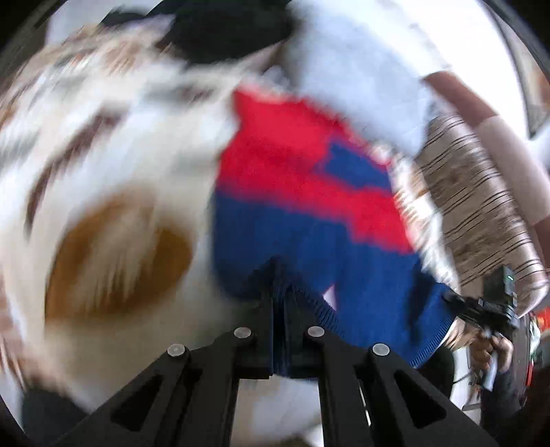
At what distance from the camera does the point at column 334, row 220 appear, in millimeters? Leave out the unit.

244

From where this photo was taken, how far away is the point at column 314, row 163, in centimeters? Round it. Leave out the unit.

28

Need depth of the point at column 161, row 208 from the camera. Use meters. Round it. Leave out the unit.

0.16

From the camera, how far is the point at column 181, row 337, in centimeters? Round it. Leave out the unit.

12

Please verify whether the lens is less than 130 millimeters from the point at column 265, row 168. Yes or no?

No

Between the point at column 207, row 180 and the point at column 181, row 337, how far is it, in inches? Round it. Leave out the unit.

6

